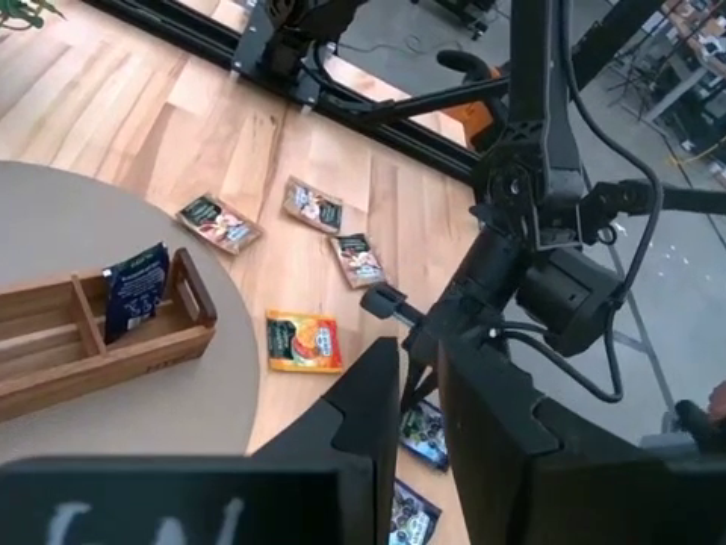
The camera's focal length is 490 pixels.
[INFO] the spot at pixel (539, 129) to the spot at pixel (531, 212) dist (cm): 6.9
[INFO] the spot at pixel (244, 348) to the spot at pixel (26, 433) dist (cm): 17.3
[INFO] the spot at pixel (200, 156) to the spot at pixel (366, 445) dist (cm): 56.0
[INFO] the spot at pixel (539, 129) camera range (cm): 40.1
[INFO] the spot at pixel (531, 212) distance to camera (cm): 40.2
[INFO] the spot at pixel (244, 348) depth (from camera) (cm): 45.6
